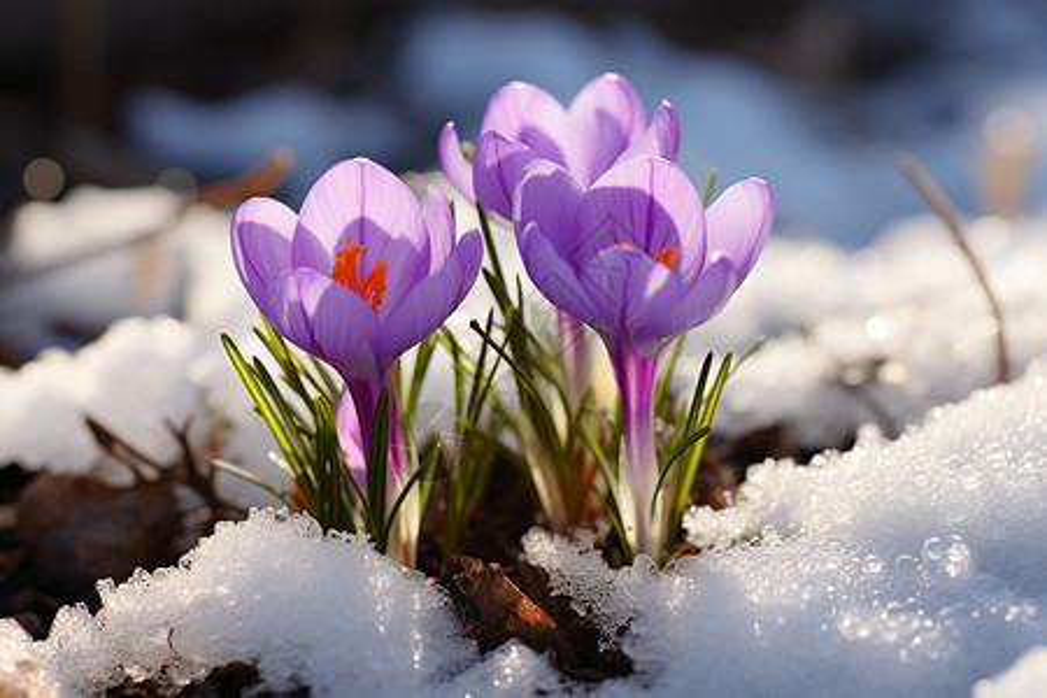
Length of the purple crocus flower at pixel (636, 282)? Answer: 0.071 meters
How much is the width of the purple crocus flower at pixel (636, 282)? Answer: 0.038 meters
How wide does the crocus petal at pixel (364, 222) measure? Answer: 0.025 meters
